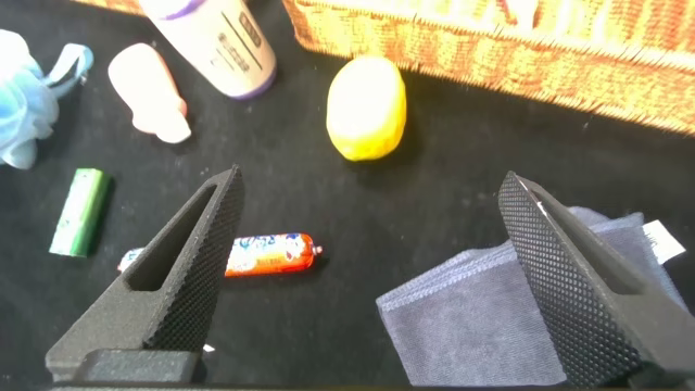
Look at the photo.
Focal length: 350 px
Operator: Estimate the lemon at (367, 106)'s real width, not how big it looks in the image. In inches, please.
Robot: 2.3 inches.
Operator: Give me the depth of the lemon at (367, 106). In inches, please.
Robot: 9.9 inches.
